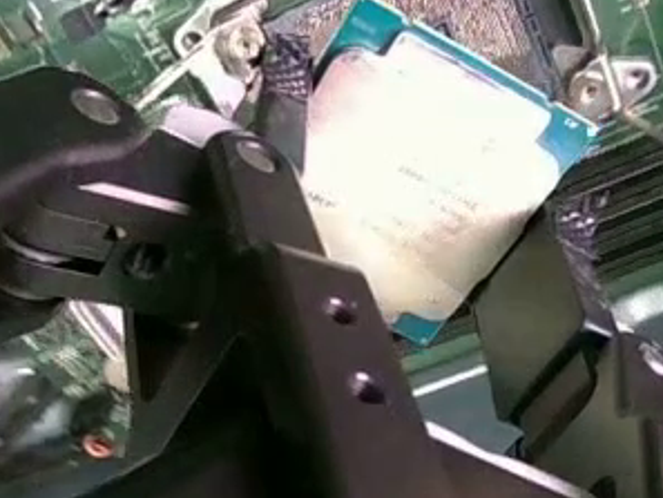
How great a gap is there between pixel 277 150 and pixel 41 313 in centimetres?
3.6

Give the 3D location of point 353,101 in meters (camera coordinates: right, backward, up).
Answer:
(0.004, -0.138, 0.023)

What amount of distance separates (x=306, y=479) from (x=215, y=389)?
24mm

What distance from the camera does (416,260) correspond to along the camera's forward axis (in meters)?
0.153

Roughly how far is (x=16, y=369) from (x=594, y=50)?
0.671 ft

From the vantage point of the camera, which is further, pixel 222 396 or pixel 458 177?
pixel 458 177

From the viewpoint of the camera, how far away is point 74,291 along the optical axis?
10.3 cm

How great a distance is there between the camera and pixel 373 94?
137mm

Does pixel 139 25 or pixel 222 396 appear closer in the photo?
pixel 222 396

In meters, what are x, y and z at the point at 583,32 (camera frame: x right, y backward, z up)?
(0.060, -0.210, 0.052)

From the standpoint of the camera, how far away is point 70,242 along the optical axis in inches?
3.95

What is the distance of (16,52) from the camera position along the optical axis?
0.217m

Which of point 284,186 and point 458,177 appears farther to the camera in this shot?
point 458,177

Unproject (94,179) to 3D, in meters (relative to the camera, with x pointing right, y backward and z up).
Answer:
(-0.026, -0.099, 0.008)

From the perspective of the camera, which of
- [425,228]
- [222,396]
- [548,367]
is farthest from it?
[425,228]

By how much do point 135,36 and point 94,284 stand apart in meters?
0.126

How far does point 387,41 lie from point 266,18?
0.257ft

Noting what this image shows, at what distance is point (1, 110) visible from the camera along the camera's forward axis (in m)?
0.095

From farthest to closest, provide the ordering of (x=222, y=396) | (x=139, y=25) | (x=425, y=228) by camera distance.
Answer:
(x=139, y=25) > (x=425, y=228) > (x=222, y=396)

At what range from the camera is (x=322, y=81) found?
13.6 centimetres

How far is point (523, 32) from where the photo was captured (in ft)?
0.685

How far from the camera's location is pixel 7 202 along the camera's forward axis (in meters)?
0.087
